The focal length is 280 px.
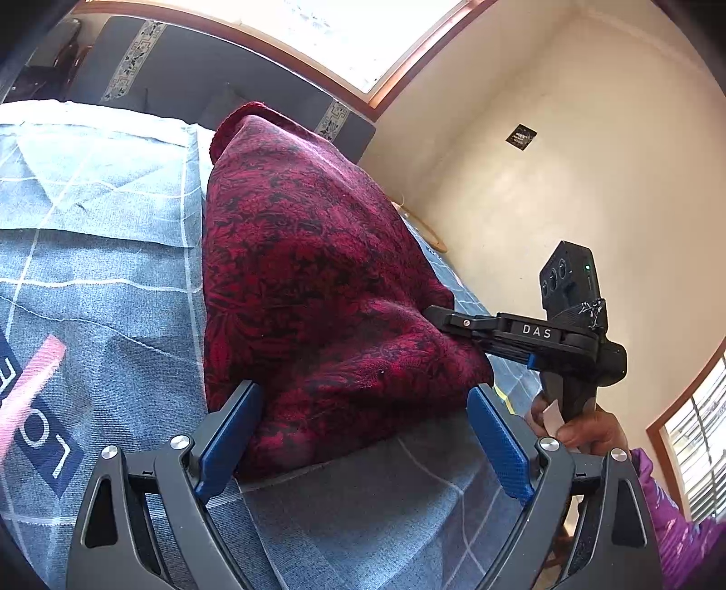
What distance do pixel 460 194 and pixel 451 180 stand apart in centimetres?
14.9

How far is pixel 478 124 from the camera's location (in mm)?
1609

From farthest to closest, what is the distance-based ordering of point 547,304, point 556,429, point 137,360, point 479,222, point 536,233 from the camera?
point 479,222
point 536,233
point 547,304
point 556,429
point 137,360

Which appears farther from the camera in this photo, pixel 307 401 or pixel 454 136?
pixel 454 136

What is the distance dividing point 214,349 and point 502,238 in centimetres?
170.6

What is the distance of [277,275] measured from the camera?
0.411 ft

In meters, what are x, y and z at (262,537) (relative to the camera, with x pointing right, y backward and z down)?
(-0.047, -0.091, 0.105)

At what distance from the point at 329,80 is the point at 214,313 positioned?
1.55 meters

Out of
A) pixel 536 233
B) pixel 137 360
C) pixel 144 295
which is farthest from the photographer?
pixel 536 233

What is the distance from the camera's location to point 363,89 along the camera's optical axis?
135.7cm

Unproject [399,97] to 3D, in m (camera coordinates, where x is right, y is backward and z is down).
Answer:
(0.204, -1.346, -1.276)

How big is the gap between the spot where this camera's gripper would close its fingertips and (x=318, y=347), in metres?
0.03

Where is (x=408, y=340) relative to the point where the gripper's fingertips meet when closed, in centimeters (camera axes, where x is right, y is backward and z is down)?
(2.4, -2.0, -1.8)

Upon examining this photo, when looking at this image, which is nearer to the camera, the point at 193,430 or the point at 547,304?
the point at 193,430

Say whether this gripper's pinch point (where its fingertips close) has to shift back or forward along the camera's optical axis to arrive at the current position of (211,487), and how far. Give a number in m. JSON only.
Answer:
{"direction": "back", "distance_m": 0.070}

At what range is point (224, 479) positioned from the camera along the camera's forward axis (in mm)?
70

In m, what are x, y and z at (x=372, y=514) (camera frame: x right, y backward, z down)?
(0.004, -0.133, 0.121)

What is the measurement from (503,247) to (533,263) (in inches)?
8.51

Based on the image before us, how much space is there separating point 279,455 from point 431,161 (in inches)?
82.31

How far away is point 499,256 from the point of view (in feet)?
4.98

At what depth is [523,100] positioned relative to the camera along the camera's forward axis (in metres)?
1.35

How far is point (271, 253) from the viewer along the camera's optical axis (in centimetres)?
12.4

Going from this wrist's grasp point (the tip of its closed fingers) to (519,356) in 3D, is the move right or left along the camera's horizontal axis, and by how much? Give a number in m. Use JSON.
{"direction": "right", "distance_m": 0.121}

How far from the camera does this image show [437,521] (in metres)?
0.15

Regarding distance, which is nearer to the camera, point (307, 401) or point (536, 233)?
point (307, 401)

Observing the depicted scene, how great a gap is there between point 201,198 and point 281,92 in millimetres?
1084

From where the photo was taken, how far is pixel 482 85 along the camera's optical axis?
54.62 inches
